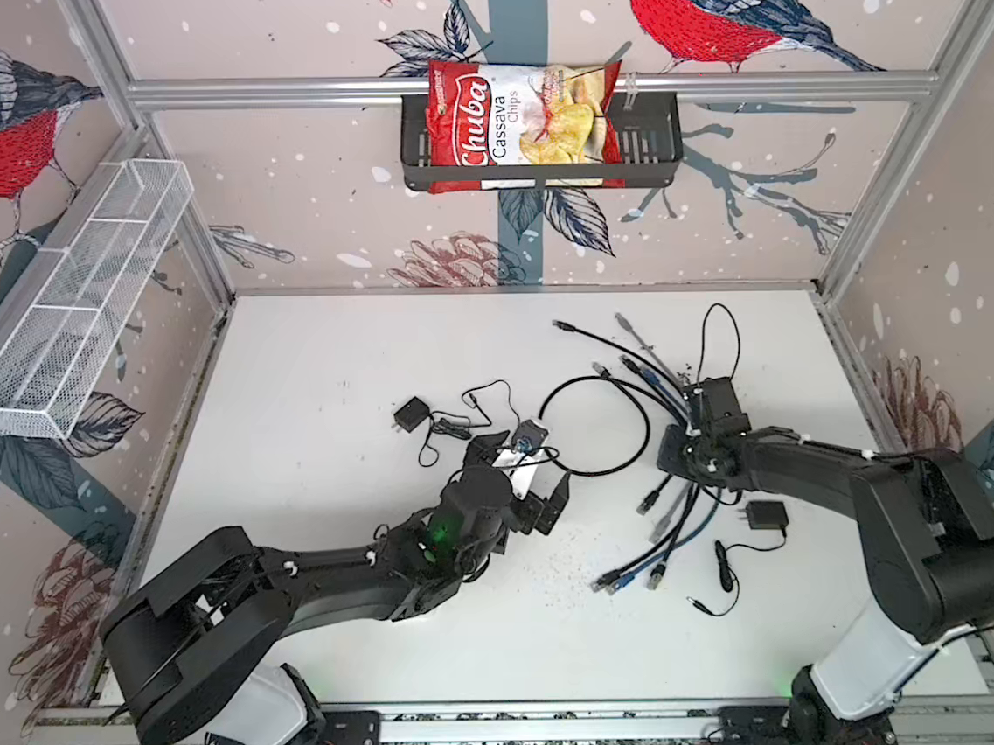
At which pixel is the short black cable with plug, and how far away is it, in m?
(727, 577), 0.865 m
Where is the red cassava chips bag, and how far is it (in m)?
(479, 113), 0.909 m
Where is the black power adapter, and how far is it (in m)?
(411, 414), 1.042 m
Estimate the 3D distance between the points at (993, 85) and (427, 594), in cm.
104.9
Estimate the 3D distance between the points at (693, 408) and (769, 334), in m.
0.468
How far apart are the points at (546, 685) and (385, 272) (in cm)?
79.0
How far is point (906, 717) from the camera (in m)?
0.771
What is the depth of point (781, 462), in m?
0.650
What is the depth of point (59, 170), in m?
0.845
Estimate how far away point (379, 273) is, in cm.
127.4
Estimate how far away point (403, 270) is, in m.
1.267
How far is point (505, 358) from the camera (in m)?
1.135
